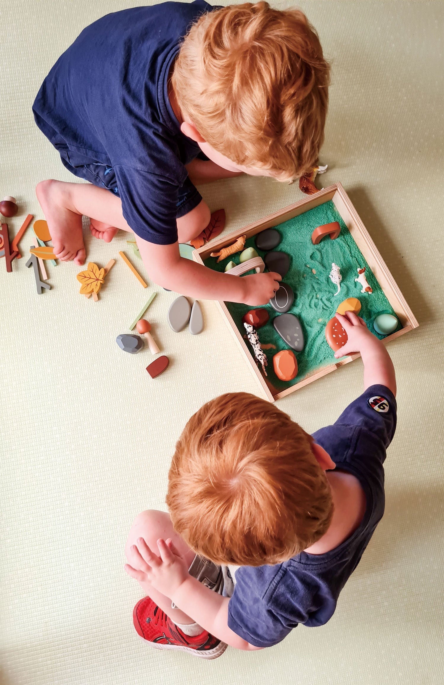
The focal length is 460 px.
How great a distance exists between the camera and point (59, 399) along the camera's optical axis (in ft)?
2.90

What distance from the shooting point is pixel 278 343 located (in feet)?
2.83

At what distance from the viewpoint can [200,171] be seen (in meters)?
0.90

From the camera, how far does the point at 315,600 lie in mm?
542

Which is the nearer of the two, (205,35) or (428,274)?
(205,35)

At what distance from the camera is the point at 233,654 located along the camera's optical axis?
0.80 meters

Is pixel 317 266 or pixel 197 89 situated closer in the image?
pixel 197 89

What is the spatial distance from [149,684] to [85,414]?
478 millimetres

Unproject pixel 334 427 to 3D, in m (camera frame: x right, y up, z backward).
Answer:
(0.16, -0.12, -0.65)

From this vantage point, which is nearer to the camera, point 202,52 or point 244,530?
point 244,530

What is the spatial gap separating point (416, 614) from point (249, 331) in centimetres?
59

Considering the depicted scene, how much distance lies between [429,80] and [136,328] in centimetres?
82

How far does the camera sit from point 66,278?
922mm

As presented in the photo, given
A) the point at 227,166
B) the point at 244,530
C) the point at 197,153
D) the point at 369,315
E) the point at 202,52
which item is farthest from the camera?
the point at 369,315

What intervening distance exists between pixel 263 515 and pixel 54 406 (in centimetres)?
60

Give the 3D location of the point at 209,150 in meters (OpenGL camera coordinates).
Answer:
(-0.02, 0.24, -0.58)

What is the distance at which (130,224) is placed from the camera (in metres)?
0.65

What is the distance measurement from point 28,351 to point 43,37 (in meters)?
0.67

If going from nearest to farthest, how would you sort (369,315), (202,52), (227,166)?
(202,52) → (227,166) → (369,315)

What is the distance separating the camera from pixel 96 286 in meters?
0.90

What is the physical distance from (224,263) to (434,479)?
57cm

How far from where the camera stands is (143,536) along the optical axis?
735 mm

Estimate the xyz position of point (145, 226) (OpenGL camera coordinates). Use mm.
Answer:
(-104, 158, -633)
